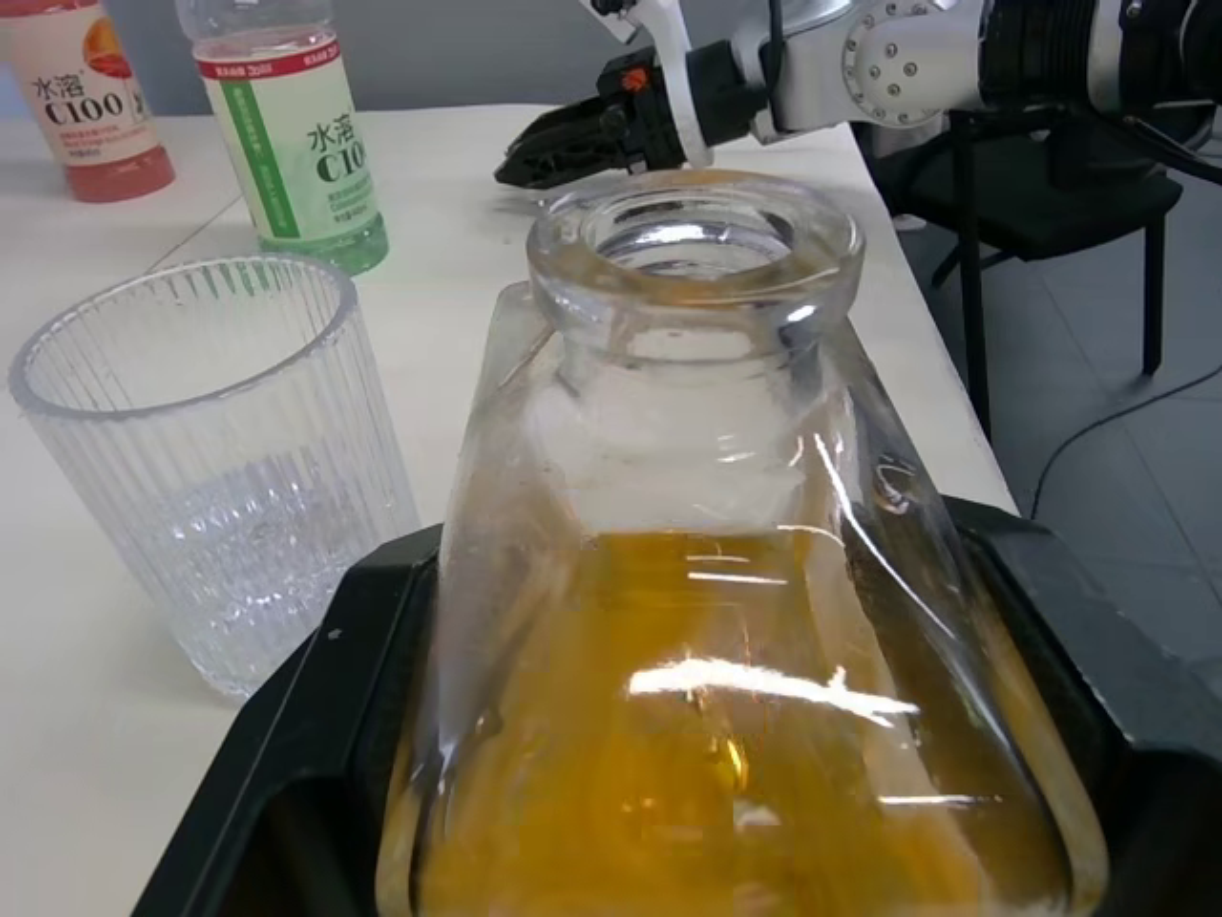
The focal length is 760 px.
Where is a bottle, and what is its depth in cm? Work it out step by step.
Position in the image: (270, 58)
Edge pixels: (229, 146), (353, 116)
Size in the image = sqrt((353 - 229)**2 + (146 - 116)**2) = 128 px
Actual size ~ 5.7 cm
Depth = focal length * actual size / size in the image = 760 * 5.7 / 128 = 33.8 cm
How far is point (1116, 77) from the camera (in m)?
0.301
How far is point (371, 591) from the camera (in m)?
0.070
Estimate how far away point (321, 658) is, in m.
0.064
